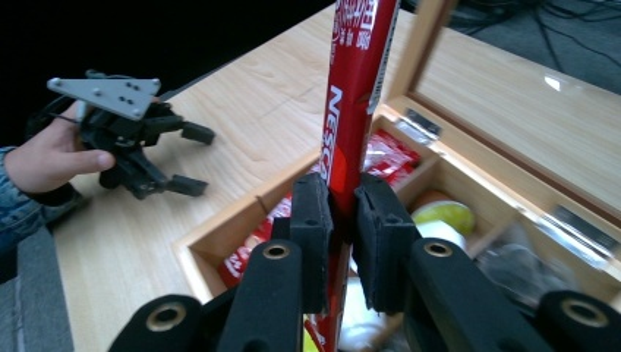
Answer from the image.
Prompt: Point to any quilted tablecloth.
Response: Not visible

